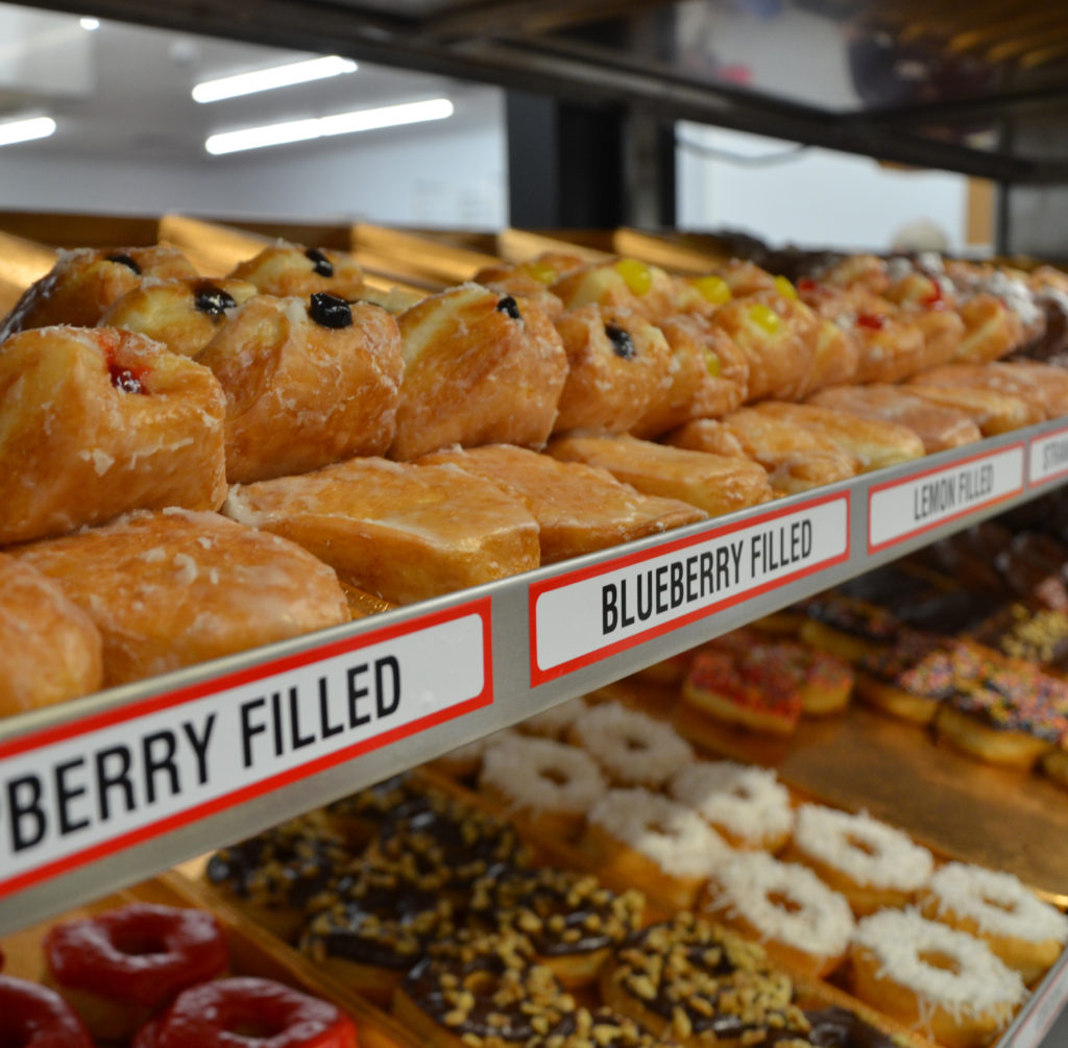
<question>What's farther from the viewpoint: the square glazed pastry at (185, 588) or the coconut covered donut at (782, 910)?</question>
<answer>The coconut covered donut, by depth.</answer>
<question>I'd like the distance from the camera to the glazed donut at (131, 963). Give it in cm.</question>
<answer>Depth: 81.7 cm.</answer>
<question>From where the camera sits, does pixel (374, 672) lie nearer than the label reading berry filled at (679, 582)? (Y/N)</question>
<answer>Y</answer>
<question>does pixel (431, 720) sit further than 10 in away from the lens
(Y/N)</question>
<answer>Y</answer>
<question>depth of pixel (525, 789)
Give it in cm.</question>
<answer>Close to 103.2 cm.</answer>
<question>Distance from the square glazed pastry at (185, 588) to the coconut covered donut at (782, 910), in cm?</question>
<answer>About 53.9 cm, straight-line.</answer>
